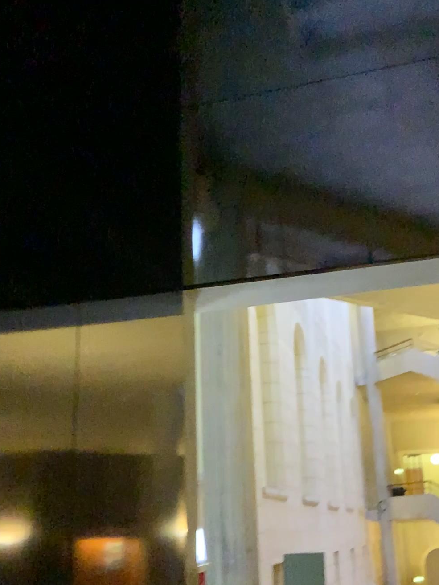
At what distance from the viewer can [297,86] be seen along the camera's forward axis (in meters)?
1.69

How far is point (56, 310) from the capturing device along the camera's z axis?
6.13 feet

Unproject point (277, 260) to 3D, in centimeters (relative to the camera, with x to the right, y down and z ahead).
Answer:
(25, -14, 305)

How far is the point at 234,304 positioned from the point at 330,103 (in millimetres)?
1363

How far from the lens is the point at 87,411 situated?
1.97 meters

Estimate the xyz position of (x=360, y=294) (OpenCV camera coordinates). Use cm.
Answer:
(61, 1, 303)

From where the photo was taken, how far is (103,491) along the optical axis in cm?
199

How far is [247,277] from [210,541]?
1072 mm

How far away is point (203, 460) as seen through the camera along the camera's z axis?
2846mm

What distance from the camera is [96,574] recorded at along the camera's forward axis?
74.1 inches

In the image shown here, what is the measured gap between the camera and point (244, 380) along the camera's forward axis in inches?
118

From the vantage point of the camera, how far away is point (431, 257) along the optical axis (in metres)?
2.81

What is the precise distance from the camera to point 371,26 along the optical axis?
4.82ft

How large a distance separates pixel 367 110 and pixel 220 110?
0.37 m

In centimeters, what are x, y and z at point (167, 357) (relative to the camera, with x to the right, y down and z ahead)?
(-19, 23, 254)
